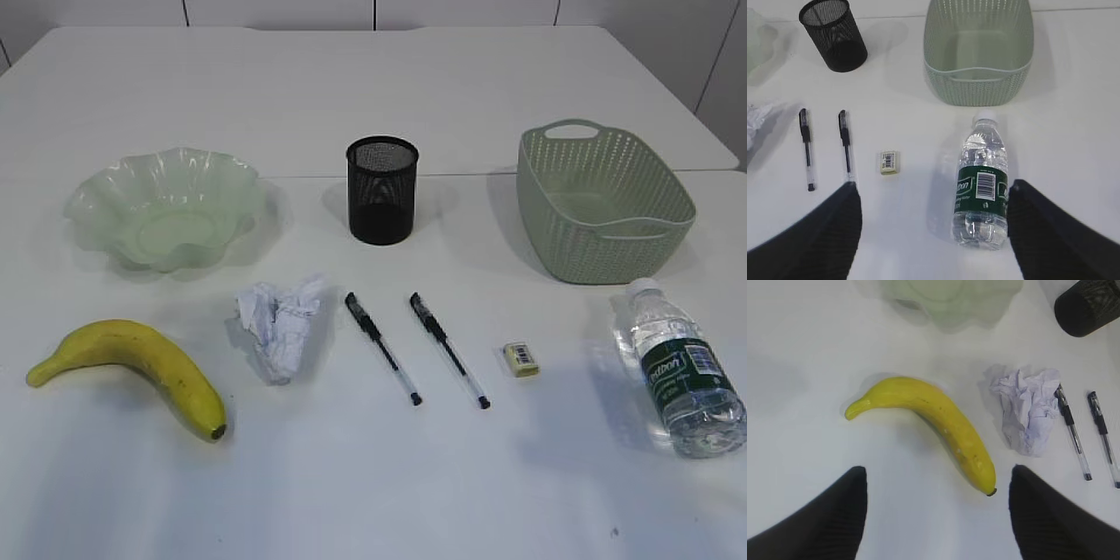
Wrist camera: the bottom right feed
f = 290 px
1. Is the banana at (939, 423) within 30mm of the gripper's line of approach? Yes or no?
no
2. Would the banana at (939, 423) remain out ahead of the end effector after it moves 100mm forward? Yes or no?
yes
